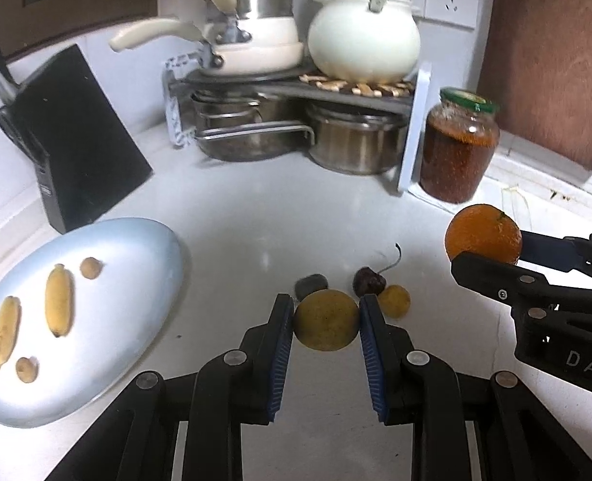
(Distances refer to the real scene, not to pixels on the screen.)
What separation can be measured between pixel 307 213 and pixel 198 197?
0.152 m

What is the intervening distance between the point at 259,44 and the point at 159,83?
0.747 ft

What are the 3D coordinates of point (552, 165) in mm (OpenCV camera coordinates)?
(440, -127, 357)

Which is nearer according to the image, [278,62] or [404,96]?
[404,96]

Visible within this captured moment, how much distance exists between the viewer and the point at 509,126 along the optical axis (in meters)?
0.348

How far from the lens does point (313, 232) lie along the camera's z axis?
12.87 inches

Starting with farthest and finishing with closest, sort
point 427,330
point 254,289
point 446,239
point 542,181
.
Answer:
1. point 542,181
2. point 254,289
3. point 427,330
4. point 446,239

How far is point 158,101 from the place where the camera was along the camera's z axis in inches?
18.39

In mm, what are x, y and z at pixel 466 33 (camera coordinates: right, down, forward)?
(259, -325, 322)

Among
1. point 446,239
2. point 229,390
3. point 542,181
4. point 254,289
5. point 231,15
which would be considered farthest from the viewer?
point 542,181

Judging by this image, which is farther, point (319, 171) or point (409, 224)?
point (319, 171)

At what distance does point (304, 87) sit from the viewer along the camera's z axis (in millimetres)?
339

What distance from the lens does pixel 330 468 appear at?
151mm

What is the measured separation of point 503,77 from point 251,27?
376 mm

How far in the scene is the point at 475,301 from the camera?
247 millimetres

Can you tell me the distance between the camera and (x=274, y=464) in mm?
155

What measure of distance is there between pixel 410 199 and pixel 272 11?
0.337m

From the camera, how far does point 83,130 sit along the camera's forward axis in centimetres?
27.9

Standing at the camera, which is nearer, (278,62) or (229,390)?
(229,390)

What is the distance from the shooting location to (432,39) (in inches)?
14.16

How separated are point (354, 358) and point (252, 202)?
231 mm

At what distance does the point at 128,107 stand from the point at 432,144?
491 mm

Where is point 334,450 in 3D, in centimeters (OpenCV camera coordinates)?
(2.2, 14.1, 16.1)
